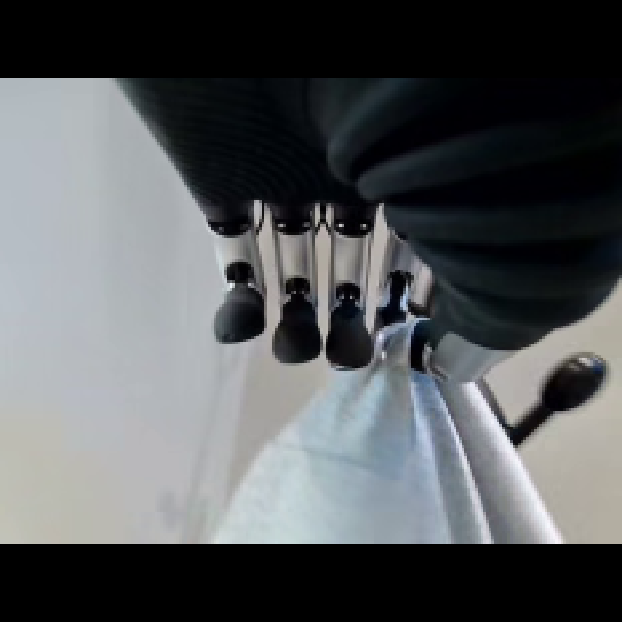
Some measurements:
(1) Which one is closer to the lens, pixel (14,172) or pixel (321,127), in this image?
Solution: Pixel (321,127).
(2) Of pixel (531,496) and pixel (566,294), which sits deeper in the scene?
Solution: Pixel (531,496).
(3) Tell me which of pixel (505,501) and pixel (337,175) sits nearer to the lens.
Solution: Pixel (337,175).
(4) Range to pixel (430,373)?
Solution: 12.4 centimeters.
